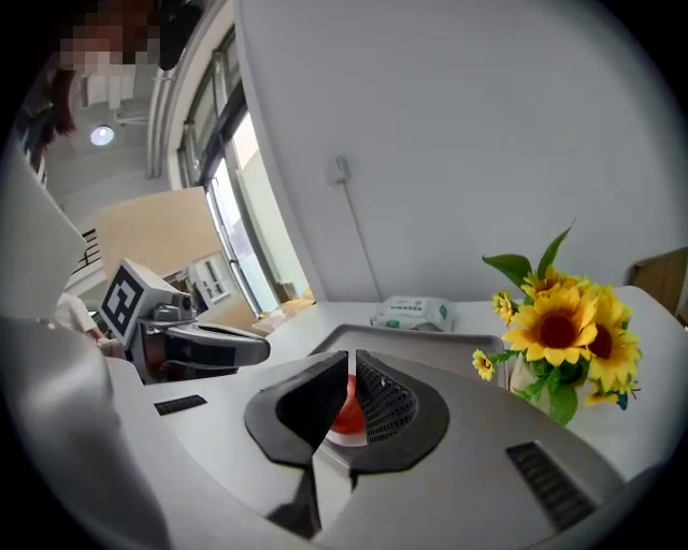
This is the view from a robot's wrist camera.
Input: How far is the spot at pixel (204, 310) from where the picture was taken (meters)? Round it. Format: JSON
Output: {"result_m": 1.16}
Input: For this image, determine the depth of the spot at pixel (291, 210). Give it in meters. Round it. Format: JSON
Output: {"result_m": 0.71}
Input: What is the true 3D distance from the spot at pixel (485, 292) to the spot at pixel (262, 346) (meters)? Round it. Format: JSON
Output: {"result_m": 0.61}
